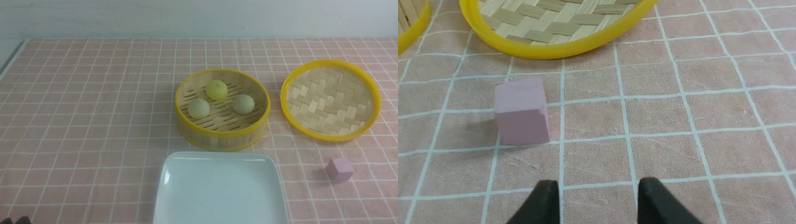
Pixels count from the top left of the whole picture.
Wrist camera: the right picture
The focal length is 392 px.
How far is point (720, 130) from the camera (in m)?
0.28
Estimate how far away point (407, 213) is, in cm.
25.4
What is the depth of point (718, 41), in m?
0.36
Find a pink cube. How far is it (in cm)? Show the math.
Pixel: (521, 111)
Edges: (517, 80), (524, 145)
Size in pixels = sqrt((524 - 517)^2 + (145 - 80)^2) = 65 px
True size ≈ 4.8 cm
Distance from the camera = focal length * true size / size in pixels = 392 * 4.8 / 65 = 28.9 cm
